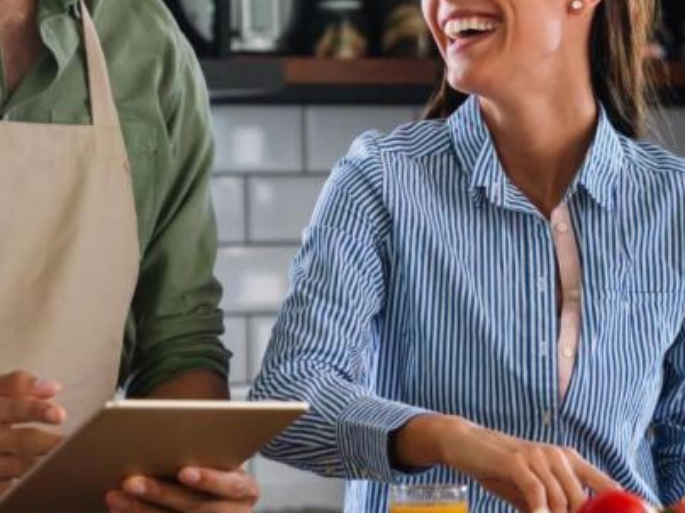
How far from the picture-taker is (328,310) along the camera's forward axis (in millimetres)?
2465

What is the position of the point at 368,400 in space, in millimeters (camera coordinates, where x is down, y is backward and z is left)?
(155, -2355, -28)

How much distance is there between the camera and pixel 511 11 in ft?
8.44

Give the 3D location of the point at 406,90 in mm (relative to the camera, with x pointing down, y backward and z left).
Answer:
(-318, -4166, -121)

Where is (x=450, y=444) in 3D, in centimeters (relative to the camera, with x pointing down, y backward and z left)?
(19, -221, -11)

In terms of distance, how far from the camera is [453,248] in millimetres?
2558

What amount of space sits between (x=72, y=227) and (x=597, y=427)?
654 mm

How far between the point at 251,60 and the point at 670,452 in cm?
155

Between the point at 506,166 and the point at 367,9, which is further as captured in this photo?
the point at 367,9

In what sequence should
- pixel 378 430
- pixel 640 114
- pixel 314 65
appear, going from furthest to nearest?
pixel 314 65
pixel 640 114
pixel 378 430

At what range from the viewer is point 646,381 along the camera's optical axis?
2.56 metres

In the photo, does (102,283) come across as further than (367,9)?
No

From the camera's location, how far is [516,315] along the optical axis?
8.32ft

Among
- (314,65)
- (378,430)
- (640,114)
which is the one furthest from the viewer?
(314,65)

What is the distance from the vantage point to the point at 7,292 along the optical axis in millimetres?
2300

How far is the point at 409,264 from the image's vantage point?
8.38 feet

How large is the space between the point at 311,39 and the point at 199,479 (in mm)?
2252

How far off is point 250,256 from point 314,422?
1.94 metres

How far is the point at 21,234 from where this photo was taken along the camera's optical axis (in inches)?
90.7

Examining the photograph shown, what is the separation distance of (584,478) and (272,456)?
50 centimetres

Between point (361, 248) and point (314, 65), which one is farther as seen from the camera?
point (314, 65)

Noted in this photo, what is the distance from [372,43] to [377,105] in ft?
0.62

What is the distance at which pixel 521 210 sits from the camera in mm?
2569
